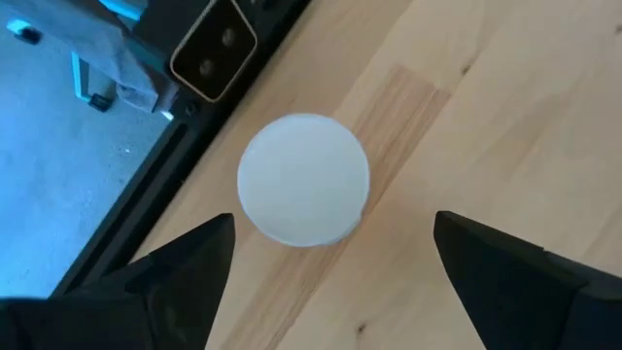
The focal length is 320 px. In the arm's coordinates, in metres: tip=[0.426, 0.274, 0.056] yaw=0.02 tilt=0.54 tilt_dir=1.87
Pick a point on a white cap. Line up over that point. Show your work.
White cap: at (303, 170)
Spot straight below the gripper: (340, 228)
Gap right in the image ~ -0.012 m
Gap up in the image ~ 0.018 m
Image right, in the arm's axes = (cos(yaw), sin(yaw)) = (cos(0.02), sin(0.02)) = (1.000, 0.020)
Image up, in the arm's axes = (-sin(yaw), cos(yaw)) = (-0.020, 1.000)
Move = gap right * image right + gap up * image up = -0.012 * (1.000, 0.020) + 0.018 * (-0.020, 1.000) = (-0.012, 0.018) m
Goal = tip + move = (0.426, 0.274) + (-0.012, 0.018) = (0.414, 0.292) m
Length of the move = sqrt((-0.012)**2 + 0.018**2) = 0.022 m
Lined up to begin with (within 0.02 m)? 0.022 >= 0.02, so no
